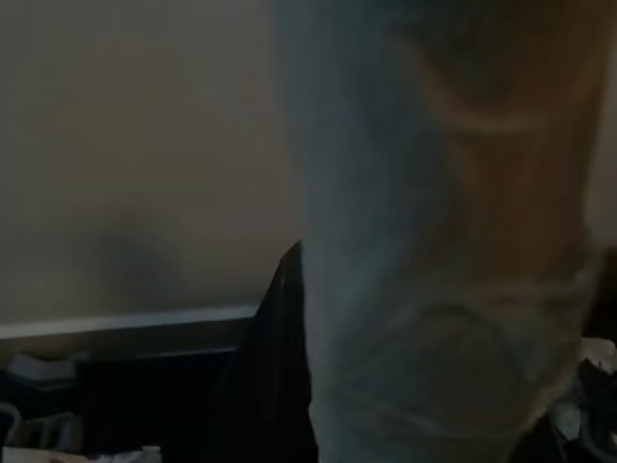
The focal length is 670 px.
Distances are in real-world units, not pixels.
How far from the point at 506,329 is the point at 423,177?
0.02 m

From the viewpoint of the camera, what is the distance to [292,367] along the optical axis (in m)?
0.07

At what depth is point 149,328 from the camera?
2.525 ft

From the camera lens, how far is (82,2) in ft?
1.30

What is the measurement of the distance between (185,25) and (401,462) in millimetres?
395

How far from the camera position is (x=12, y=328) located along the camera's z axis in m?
0.77

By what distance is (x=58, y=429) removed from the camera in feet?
2.52

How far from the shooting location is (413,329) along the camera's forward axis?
2.28 inches

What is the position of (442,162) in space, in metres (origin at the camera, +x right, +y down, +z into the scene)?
(0.010, -0.005, 0.051)

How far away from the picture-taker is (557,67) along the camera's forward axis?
0.04m

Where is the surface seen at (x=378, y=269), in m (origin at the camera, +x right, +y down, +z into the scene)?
(0.006, 0.003, 0.056)

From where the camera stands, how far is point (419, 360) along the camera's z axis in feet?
0.19

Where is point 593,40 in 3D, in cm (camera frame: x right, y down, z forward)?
(1.9, -1.3, 4.4)

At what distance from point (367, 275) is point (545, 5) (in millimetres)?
26

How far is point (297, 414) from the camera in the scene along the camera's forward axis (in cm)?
6.9
